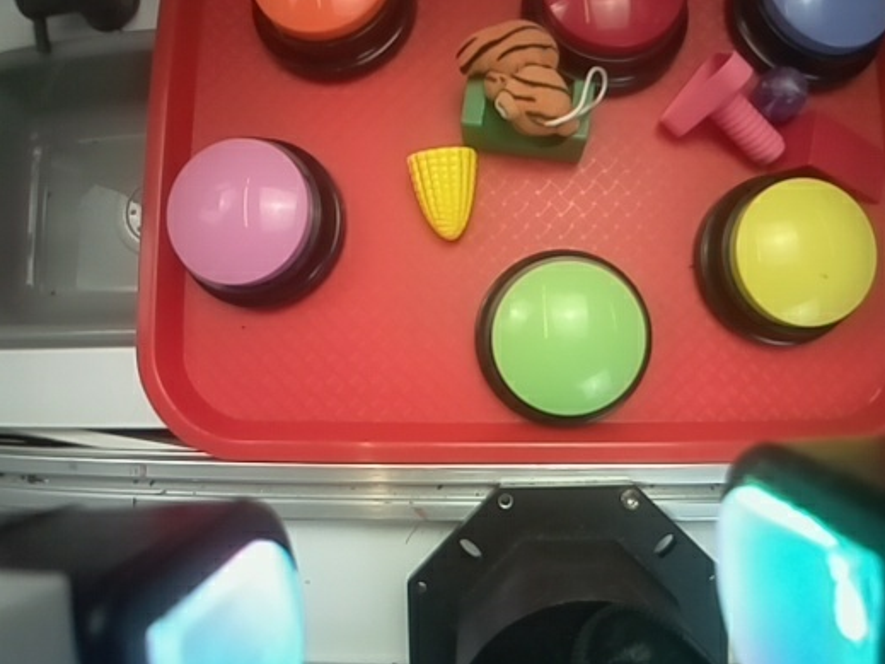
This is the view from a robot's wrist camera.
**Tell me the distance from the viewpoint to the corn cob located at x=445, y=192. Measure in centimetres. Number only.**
26.5

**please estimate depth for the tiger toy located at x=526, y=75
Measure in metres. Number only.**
0.244

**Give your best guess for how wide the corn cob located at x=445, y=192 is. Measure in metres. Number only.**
0.028

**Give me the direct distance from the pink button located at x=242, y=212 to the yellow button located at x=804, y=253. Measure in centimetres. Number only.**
25.7

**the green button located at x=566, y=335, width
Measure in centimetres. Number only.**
8.1

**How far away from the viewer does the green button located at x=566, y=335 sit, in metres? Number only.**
0.254

